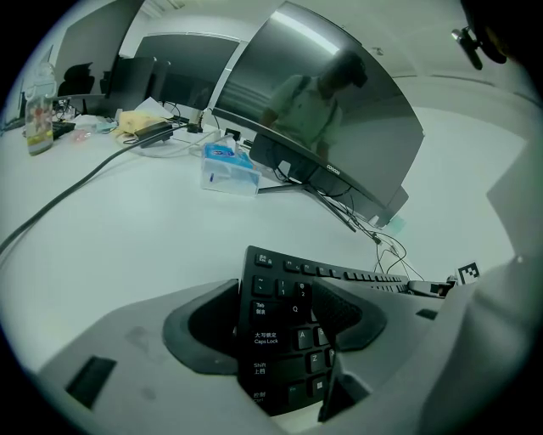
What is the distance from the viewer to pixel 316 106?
0.216 meters

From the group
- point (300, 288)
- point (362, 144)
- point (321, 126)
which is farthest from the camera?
point (362, 144)

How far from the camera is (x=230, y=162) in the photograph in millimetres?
185

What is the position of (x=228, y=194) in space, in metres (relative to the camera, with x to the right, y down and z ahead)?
(-0.077, -0.035, 0.209)

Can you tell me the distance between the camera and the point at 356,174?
0.311 meters

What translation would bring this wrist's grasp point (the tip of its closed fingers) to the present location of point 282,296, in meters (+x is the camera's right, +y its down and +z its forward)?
(-0.001, 0.018, -0.008)

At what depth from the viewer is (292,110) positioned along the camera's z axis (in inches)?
8.51

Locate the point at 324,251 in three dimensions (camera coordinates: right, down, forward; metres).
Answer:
(0.088, 0.063, 0.209)

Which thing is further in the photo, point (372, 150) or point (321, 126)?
point (372, 150)

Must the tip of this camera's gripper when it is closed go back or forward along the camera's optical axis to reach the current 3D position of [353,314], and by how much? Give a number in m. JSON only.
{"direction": "back", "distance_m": 0.053}

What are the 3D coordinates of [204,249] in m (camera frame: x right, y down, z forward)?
(-0.070, 0.034, 0.119)

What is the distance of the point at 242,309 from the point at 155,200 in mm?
159

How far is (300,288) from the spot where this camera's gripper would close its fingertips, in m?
0.023

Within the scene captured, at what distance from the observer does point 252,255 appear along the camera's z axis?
115 mm

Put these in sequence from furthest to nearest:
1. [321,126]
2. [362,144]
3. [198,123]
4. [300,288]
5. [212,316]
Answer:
[198,123] > [362,144] > [321,126] > [300,288] > [212,316]

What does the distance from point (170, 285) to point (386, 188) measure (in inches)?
22.00

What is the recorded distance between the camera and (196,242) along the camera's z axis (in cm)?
11.9

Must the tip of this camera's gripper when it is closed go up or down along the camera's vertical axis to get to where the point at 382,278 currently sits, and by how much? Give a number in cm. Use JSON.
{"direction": "down", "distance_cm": 4.3}

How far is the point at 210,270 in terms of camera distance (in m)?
0.106

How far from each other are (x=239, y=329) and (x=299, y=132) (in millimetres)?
321

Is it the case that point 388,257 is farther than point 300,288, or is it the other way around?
point 388,257

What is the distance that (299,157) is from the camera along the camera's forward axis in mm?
376

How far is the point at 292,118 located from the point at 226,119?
0.437ft

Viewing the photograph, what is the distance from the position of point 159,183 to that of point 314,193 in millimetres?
385

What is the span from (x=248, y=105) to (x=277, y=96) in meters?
0.062

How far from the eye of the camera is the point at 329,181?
446mm

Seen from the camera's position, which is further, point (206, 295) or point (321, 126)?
point (321, 126)
